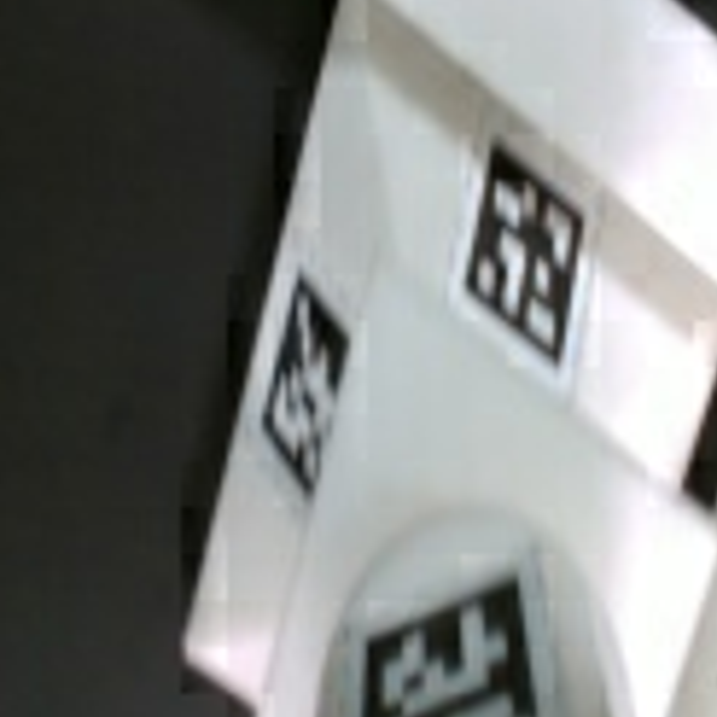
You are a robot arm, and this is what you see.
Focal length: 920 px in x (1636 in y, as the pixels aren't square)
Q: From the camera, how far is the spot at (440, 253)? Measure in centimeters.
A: Approx. 17.1 centimeters
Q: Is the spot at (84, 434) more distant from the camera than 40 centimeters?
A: Nope
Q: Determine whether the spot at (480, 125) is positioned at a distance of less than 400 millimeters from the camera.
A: Yep
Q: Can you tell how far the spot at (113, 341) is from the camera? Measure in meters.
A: Approx. 0.196 meters
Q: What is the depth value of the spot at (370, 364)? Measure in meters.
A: Approx. 0.132 meters
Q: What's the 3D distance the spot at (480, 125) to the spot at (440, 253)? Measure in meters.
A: Approx. 0.016 meters
